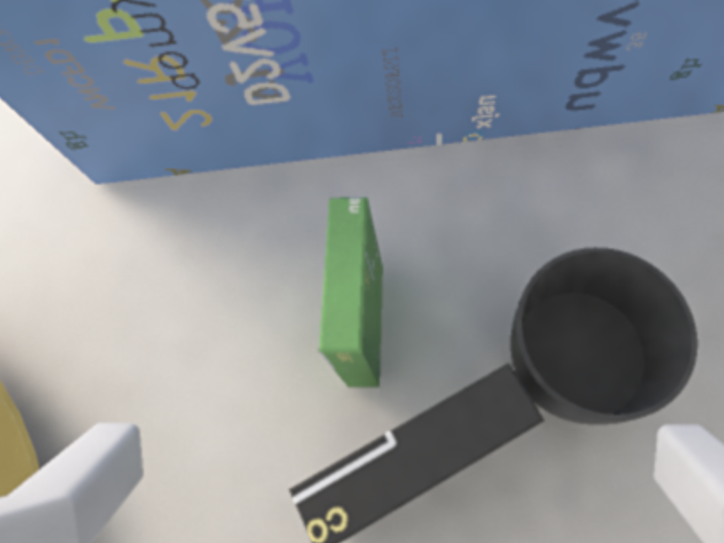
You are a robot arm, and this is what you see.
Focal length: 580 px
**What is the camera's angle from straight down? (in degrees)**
~21 deg

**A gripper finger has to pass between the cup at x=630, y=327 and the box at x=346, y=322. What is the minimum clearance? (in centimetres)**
~4cm

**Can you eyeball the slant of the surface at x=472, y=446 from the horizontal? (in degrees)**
~1 deg

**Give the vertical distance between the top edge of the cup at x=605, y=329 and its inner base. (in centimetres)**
~3cm

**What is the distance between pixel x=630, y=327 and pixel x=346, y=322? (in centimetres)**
~9cm

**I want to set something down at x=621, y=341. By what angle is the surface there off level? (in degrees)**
~0 deg

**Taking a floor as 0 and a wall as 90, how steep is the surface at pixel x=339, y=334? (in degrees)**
~0 deg

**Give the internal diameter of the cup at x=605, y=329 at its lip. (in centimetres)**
~4cm

